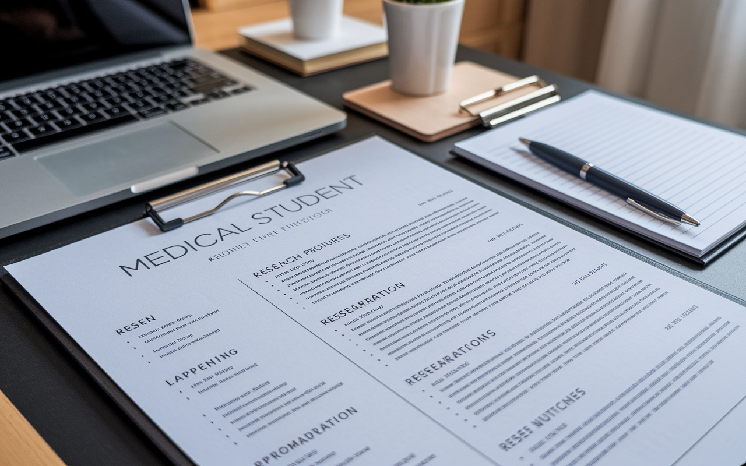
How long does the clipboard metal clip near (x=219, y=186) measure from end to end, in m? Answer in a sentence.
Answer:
I'd say 0.104 meters.
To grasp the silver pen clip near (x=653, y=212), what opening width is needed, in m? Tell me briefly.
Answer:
Probably around 0.004 meters.
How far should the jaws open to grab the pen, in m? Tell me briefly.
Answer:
About 0.011 meters.
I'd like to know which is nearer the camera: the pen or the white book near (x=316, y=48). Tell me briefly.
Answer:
The pen, by the look of it.
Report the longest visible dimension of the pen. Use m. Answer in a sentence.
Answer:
I make the pen about 0.132 meters.
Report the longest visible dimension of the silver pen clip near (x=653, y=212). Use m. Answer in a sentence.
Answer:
It measures roughly 0.037 meters.
